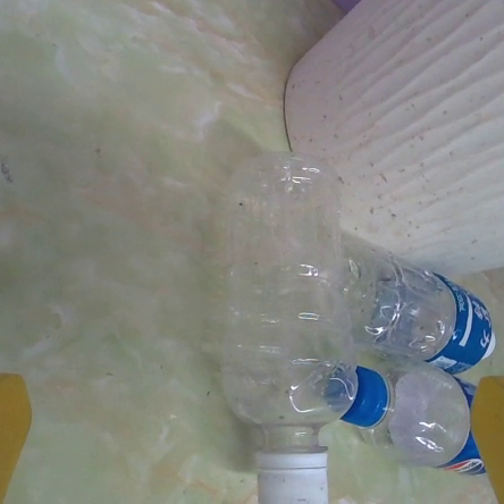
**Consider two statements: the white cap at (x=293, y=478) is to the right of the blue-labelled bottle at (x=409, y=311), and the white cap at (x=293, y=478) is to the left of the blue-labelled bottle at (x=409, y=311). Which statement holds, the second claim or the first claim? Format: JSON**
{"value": "the second claim"}

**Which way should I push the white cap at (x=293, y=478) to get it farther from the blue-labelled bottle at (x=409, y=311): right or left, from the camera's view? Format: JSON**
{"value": "left"}

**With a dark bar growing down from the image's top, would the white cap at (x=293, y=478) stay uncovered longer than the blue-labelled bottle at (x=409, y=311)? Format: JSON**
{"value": "yes"}

